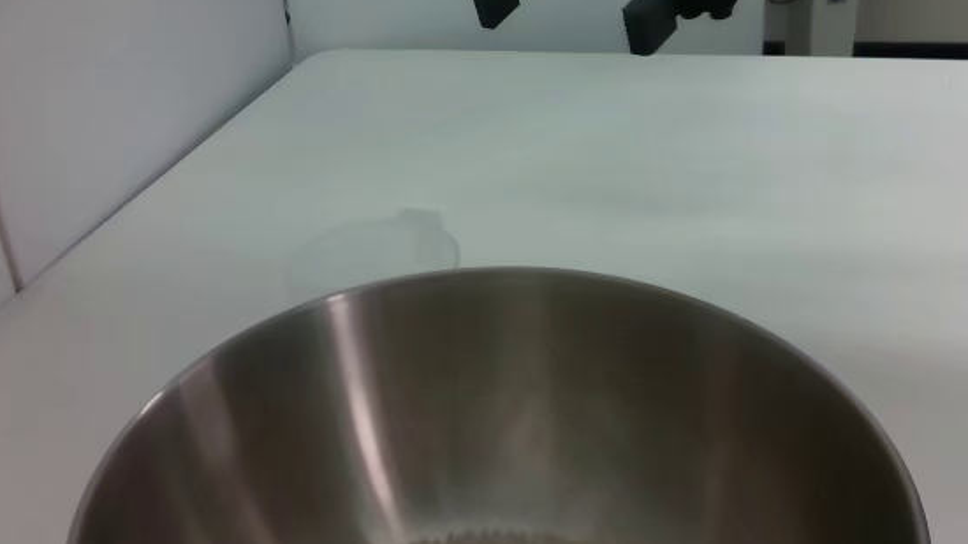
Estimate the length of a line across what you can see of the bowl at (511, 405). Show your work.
True size ≈ 21.7 cm
Opposite edges: (124, 432), (884, 432)
Size in the image = 884 - 124 = 760 px
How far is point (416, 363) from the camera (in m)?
0.394
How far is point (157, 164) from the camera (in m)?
0.719
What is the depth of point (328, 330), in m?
0.387
